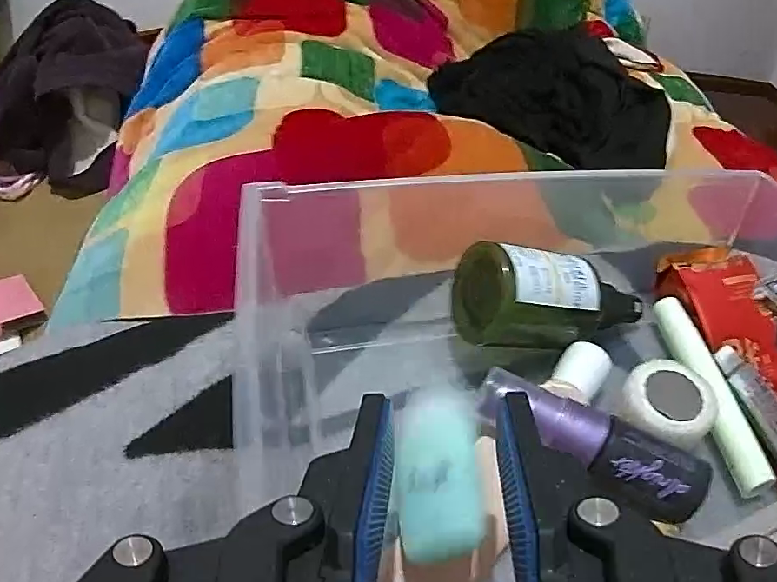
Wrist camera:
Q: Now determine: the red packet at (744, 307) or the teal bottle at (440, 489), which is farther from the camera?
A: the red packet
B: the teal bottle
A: A: the red packet
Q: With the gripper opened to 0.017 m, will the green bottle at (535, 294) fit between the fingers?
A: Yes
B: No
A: B: No
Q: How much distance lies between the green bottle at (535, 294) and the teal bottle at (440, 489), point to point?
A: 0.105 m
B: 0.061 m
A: A: 0.105 m
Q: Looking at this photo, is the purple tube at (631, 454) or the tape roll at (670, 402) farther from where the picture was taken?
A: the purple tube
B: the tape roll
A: B: the tape roll
